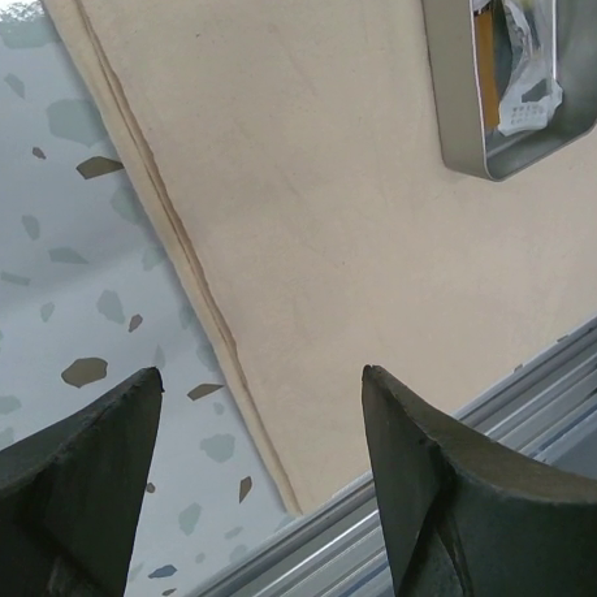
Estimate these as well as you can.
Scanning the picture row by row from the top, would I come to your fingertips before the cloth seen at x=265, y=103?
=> No.
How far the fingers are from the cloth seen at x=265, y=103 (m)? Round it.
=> Distance is 0.12 m.
